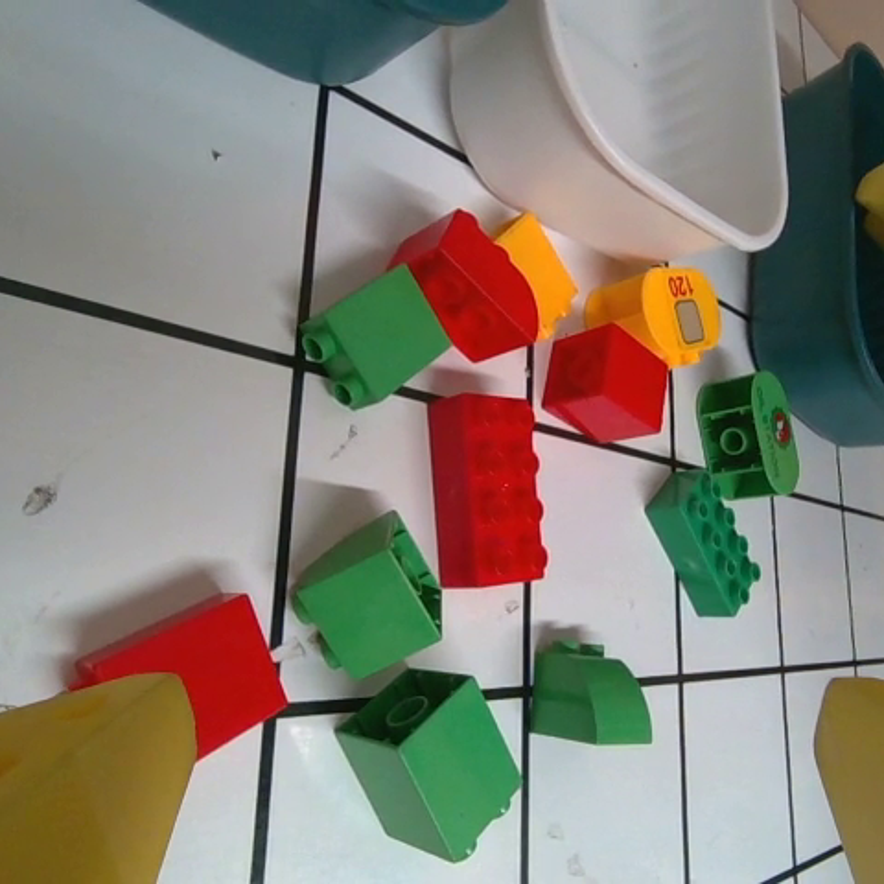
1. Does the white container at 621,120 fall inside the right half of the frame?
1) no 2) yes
2
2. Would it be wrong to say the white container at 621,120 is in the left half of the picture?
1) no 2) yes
2
